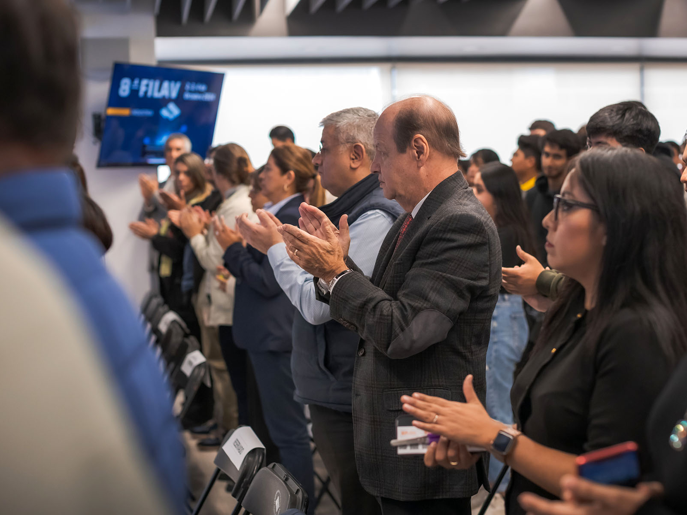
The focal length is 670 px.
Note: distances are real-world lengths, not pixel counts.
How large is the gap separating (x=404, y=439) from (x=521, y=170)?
12.3 ft

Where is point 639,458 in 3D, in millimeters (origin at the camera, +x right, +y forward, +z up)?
(456, 1030, -310)

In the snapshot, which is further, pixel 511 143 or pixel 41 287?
pixel 511 143

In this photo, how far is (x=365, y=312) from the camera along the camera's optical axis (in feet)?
5.24

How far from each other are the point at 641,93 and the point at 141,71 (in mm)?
7098

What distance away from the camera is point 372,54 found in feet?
28.1

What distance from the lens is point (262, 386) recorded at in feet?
9.84

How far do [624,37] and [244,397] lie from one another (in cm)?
636

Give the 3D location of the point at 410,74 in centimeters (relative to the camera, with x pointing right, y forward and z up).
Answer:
(89, 896, 245)

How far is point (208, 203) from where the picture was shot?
4.63 meters

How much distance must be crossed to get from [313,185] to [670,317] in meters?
2.25

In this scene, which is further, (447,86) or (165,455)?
(447,86)

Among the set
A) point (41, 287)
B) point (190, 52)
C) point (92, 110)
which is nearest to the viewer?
point (41, 287)

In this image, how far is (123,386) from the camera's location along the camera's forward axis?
1.89ft

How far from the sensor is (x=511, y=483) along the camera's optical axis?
134 centimetres

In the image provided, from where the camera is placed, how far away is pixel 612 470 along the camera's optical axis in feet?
2.74

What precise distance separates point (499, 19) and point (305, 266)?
257 inches

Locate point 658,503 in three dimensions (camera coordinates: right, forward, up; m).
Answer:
(0.39, 0.84, -0.31)

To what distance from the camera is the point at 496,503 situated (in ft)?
10.5

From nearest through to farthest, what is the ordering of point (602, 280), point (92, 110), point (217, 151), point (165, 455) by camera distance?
point (165, 455)
point (602, 280)
point (217, 151)
point (92, 110)

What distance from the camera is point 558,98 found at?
30.6ft

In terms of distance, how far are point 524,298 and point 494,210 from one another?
1.30m

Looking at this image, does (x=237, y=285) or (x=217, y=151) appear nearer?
(x=237, y=285)
